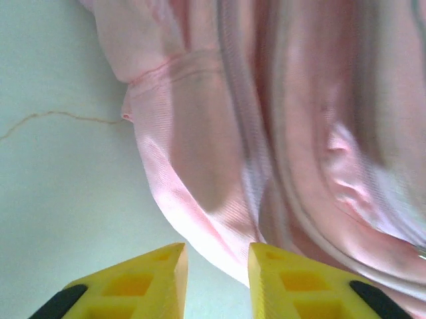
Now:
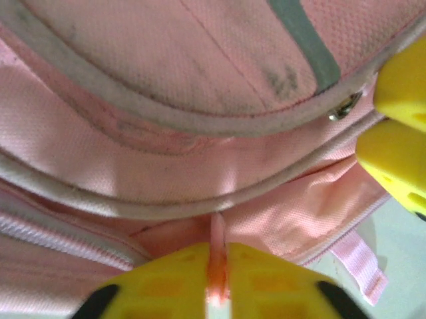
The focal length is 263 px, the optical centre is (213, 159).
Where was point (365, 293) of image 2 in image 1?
out of view
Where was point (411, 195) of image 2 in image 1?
out of view
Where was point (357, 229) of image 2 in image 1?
out of view
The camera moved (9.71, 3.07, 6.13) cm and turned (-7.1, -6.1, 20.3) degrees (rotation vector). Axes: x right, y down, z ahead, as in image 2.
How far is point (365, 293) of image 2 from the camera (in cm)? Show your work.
In image 1: out of view, so can't triangulate
Depth by eye ≈ 20.8 cm
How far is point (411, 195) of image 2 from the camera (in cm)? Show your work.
In image 1: out of view, so can't triangulate
Depth by eye ≈ 9.7 cm
